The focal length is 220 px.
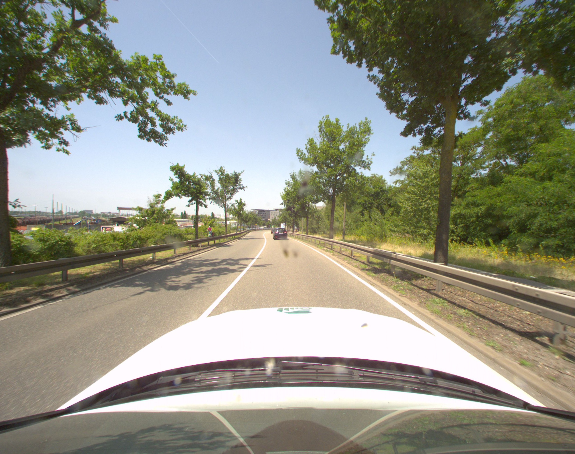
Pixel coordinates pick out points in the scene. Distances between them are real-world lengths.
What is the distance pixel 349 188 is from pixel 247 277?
12949mm

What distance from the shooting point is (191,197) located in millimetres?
16313

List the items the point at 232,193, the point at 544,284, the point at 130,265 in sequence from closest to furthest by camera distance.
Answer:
1. the point at 544,284
2. the point at 130,265
3. the point at 232,193

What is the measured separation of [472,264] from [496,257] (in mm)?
2003

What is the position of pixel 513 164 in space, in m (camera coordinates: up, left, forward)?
(5.12, -18.93, 18.35)

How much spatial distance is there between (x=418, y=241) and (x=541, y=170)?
26.1ft

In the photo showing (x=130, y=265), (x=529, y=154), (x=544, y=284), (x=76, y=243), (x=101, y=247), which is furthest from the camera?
(x=529, y=154)

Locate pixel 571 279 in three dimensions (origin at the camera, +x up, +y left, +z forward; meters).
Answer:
(-1.37, -7.23, 5.55)

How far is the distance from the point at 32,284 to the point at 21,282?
196 mm

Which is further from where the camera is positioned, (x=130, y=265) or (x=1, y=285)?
(x=130, y=265)

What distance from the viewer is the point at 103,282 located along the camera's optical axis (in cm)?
601

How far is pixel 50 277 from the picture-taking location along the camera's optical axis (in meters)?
6.32

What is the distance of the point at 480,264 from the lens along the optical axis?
26.0 ft

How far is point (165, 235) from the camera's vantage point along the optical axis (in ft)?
61.7

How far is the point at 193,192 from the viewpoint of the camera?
16093mm

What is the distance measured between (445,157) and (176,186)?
16.2 m

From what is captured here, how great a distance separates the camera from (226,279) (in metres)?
6.49

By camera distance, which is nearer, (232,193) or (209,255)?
(209,255)

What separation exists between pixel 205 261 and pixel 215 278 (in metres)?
3.68

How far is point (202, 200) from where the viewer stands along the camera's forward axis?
17527 mm

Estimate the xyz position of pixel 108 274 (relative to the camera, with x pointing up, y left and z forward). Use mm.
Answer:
(-1504, 5703, 6709)

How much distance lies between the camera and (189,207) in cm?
1668

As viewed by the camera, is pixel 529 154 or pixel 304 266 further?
pixel 529 154
